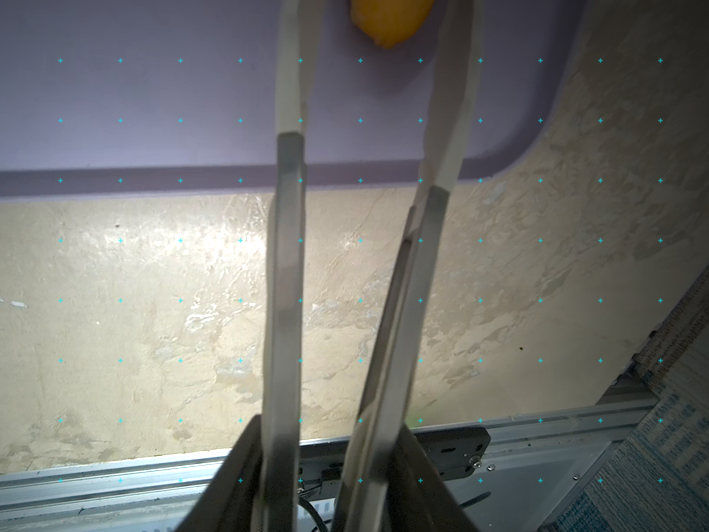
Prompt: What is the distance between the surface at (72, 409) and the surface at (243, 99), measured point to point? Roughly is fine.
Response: 0.22 metres

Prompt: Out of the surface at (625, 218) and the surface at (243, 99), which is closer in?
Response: The surface at (243, 99)

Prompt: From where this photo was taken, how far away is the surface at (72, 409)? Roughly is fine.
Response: 0.18 metres

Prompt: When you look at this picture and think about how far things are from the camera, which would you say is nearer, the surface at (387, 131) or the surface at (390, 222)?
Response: The surface at (387, 131)

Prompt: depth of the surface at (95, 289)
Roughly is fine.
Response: 0.15 metres

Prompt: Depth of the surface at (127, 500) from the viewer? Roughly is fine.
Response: 0.25 metres

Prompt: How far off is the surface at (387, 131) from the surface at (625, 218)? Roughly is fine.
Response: 0.19 metres

